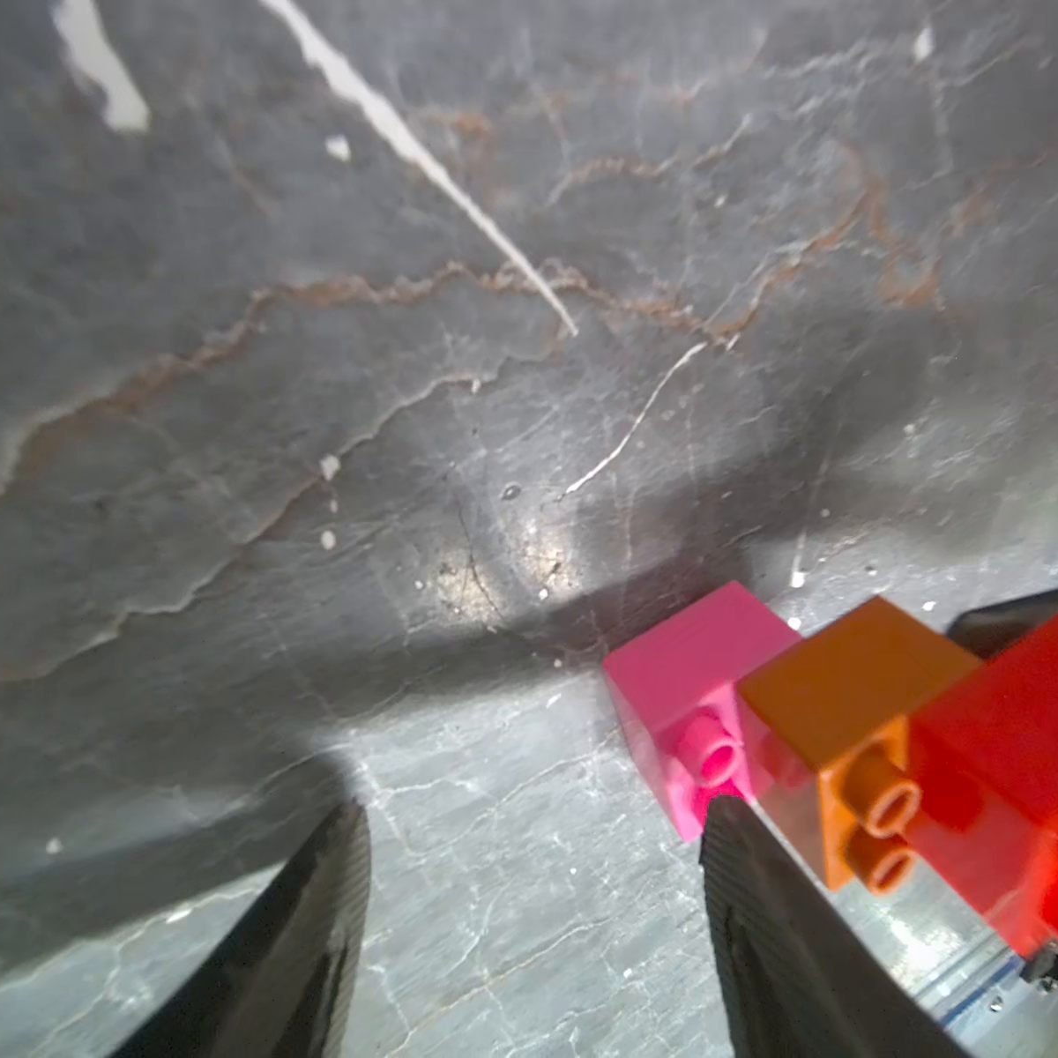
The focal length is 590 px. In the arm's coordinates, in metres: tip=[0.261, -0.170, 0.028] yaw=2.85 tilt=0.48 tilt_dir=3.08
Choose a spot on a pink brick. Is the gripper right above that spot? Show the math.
Pink brick: pixel (681, 669)
Where the gripper would land: (495, 766)
Offset right in the picture ≈ 0.031 m
Offset up in the picture ≈ 0.019 m
Picture right, in the arm's axes = (cos(yaw), sin(yaw)) = (cos(2.85), sin(2.85)) = (-0.958, 0.287)
Picture up, in the arm's axes = (-sin(yaw), cos(yaw)) = (-0.287, -0.958)
Move = offset right × picture right + offset up × picture up = 0.031 × (-0.958, 0.287) + 0.019 × (-0.287, -0.958) = (-0.035, -0.009) m
New position = tip + move = (0.261, -0.170) + (-0.035, -0.009) = (0.226, -0.179) m
Length of the move = √((-0.035)² + (-0.009)²) = 0.036 m
Lined up (within 0.02 m)? 0.036 ≥ 0.02, so no
